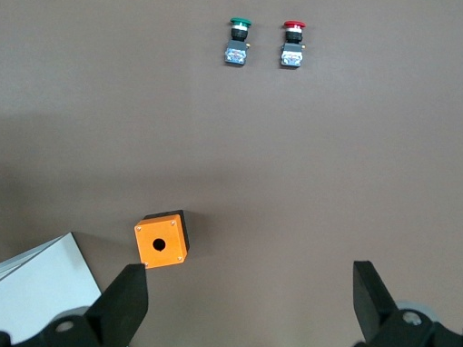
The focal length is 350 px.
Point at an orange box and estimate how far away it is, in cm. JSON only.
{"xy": [161, 232], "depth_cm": 60.1}
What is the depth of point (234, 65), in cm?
64.5
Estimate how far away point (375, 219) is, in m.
0.69
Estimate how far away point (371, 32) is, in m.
0.65
